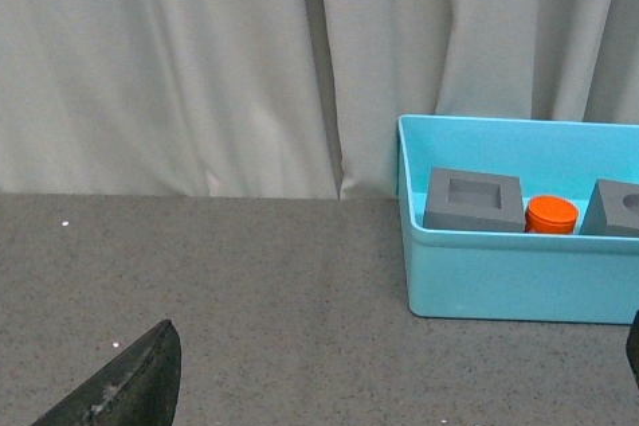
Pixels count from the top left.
**Question:** From fingertips to the square-recess cube @ (469, 200), what's the distance? Say it as you would aloud.
**Answer:** forty-three centimetres

**Question:** Test item: indicate whether the blue box @ (469, 274) is located left or right of the gripper.
**Answer:** right

**Question:** How far does the TCP still need to travel forward to reach the level of the blue box @ (469, 274)? Say it as you would aloud.
**Answer:** thirty centimetres

